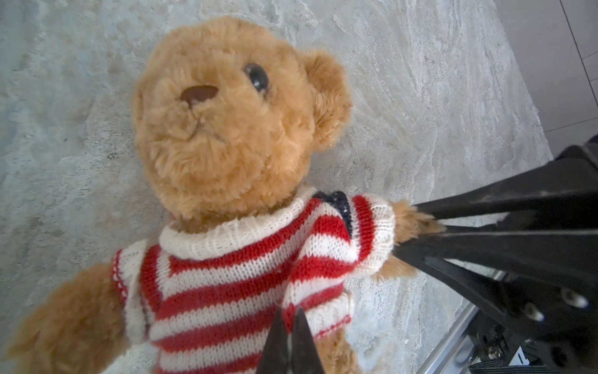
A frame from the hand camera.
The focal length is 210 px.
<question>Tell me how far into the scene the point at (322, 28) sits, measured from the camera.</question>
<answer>around 22.9 cm</answer>
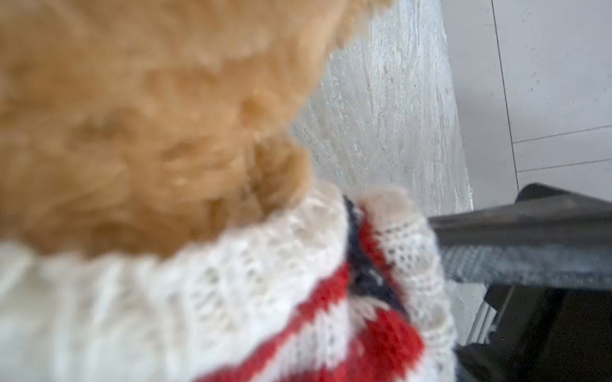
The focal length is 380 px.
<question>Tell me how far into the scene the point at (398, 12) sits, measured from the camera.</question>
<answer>around 37.0 cm</answer>
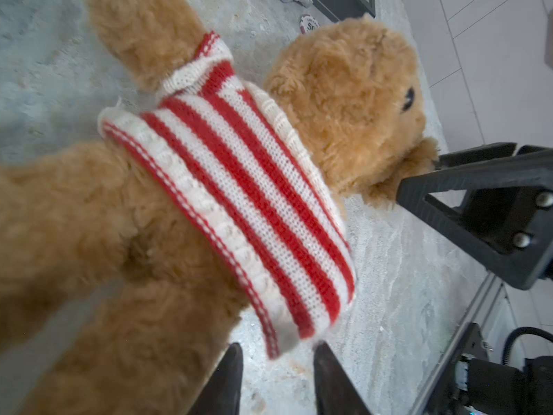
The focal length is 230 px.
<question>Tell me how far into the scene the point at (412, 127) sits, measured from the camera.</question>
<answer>around 15.4 cm</answer>
